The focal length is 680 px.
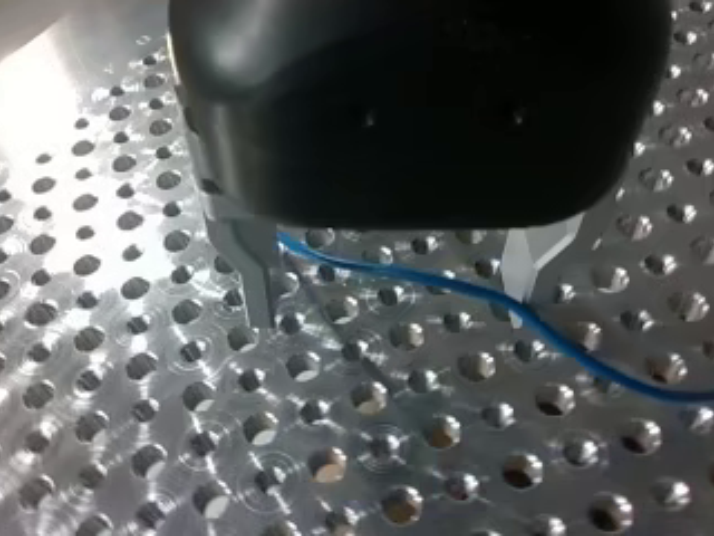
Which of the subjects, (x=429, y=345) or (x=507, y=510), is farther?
(x=429, y=345)

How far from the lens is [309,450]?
165 mm

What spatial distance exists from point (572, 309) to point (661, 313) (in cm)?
2.2

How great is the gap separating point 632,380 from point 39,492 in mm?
148

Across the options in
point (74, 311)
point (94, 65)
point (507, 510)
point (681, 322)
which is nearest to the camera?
point (507, 510)

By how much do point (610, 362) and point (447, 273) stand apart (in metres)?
0.05

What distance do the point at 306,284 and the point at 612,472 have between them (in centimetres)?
9.3

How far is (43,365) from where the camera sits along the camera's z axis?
189mm

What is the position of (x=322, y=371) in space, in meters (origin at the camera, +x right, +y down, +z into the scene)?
(-0.009, 0.027, 0.178)

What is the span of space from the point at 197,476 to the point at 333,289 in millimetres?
63

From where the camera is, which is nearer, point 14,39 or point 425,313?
point 425,313

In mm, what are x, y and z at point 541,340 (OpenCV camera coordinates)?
(47, 19, 175)

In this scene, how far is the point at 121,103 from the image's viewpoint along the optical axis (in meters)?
0.26

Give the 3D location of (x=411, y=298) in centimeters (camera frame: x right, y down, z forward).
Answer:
(1.5, 0.8, 18.8)

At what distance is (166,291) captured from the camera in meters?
0.20

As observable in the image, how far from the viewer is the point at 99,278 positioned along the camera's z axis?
206 millimetres

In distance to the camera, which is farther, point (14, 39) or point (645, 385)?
point (14, 39)

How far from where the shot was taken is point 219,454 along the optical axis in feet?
0.55

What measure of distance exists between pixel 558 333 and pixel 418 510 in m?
0.06

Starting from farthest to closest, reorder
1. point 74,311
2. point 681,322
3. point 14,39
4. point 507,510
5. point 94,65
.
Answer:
1. point 14,39
2. point 94,65
3. point 74,311
4. point 681,322
5. point 507,510

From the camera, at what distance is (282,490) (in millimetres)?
160

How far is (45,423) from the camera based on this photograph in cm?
17.8

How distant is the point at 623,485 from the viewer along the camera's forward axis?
151 millimetres
